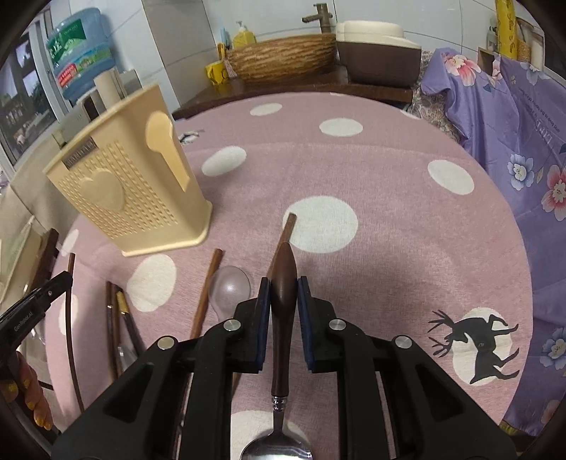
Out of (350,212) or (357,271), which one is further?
(350,212)

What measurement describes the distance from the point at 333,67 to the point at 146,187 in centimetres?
77.8

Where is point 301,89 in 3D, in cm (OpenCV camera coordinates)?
(4.9, -37.7, 50.5)

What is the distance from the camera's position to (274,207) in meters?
0.226

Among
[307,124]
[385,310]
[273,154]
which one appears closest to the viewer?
[385,310]

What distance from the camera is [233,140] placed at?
0.346 metres

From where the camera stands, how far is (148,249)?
0.218m

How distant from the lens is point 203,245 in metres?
0.212

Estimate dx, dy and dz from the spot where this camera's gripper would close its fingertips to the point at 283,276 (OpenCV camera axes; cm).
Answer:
(-0.1, -1.1, -1.6)

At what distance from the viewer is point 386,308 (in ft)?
0.464

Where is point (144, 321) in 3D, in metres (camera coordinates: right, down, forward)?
(-0.136, 0.091, 0.167)

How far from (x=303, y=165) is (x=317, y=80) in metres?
0.431

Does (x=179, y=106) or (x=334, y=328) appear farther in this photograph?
(x=179, y=106)

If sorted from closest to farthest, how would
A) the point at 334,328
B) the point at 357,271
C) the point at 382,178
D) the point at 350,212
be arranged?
the point at 334,328 → the point at 357,271 → the point at 350,212 → the point at 382,178

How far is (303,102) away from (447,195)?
0.353 meters

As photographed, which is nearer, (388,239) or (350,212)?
(388,239)

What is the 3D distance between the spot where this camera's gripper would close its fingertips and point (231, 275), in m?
0.064

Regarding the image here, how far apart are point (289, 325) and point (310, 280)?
60mm

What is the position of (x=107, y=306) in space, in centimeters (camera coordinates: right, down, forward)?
(-20.2, 8.9, 17.7)

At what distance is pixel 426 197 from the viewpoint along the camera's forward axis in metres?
0.197

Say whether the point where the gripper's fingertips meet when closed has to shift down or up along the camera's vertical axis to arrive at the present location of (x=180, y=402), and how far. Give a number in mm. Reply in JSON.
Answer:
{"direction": "down", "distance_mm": 24}

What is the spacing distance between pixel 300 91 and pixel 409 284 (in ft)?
1.815

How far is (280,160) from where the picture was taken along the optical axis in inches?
10.96

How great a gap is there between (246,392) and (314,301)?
9.6 centimetres

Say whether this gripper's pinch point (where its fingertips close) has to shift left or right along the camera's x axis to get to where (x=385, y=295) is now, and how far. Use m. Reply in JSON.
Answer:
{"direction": "right", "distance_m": 0.077}

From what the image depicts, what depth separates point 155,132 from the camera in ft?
0.454

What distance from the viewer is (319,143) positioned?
0.956 feet
